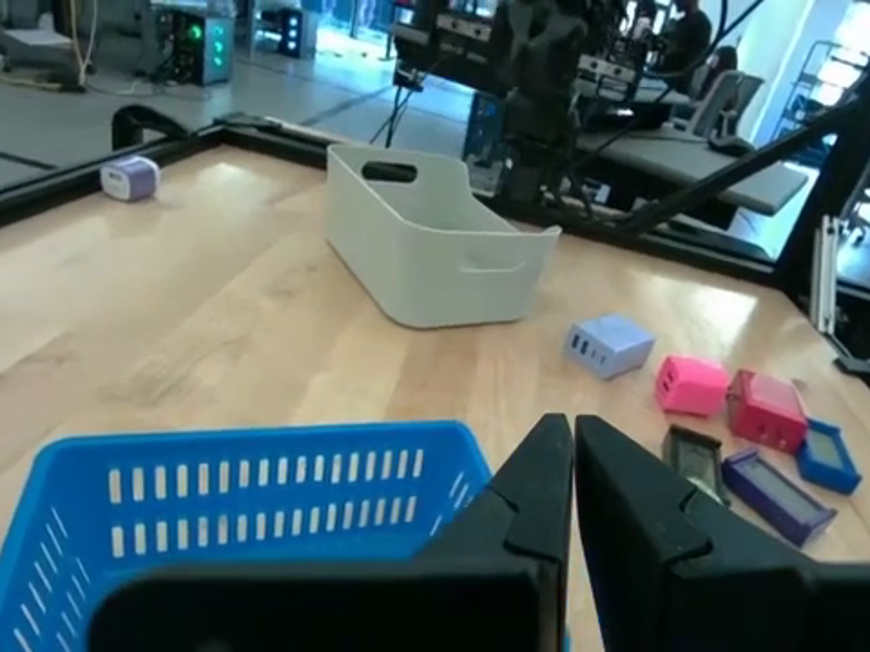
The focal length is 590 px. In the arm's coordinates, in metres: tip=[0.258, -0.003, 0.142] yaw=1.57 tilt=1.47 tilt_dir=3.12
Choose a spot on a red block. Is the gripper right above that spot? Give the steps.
Red block: at (767, 413)
Spot straight below the gripper: below the image
Error right in the image: about 0.200 m
Error up in the image: about 0.256 m
Image right, in the arm's axes = (cos(yaw), sin(yaw)) = (cos(1.57), sin(1.57)) = (0.001, 1.000)
Image up, in the arm's axes = (-sin(yaw), cos(yaw)) = (-1.000, 0.001)
Move = error right * image right + error up * image up = 0.200 * (0.001, 1.000) + 0.256 * (-1.000, 0.001) = (-0.256, 0.200) m
Goal = tip + move = (0.258, -0.003) + (-0.256, 0.200) = (0.002, 0.197) m
Length of the move = sqrt((-0.256)^2 + 0.200^2) = 0.325 m
Lined up (within 0.02 m)? 0.325 >= 0.02, so no
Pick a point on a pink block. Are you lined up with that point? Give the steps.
Pink block: at (689, 379)
Spot straight below the gripper: below the image
Error right in the image: about 0.144 m
Error up in the image: about 0.271 m
Image right, in the arm's axes = (cos(yaw), sin(yaw)) = (cos(1.57), sin(1.57)) = (0.001, 1.000)
Image up, in the arm's axes = (-sin(yaw), cos(yaw)) = (-1.000, 0.001)
Move = error right * image right + error up * image up = 0.144 * (0.001, 1.000) + 0.271 * (-1.000, 0.001) = (-0.271, 0.144) m
Goal = tip + move = (0.258, -0.003) + (-0.271, 0.144) = (-0.013, 0.141) m
Length of the move = sqrt((-0.271)^2 + 0.144^2) = 0.307 m
Lined up (within 0.02 m)? 0.307 >= 0.02, so no
